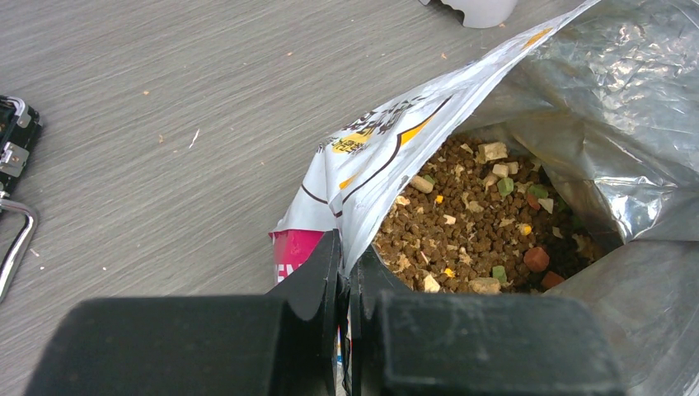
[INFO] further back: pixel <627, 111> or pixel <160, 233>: pixel <160, 233>
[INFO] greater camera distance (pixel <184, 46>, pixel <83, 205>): pixel <184, 46>
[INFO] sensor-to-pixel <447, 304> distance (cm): 4
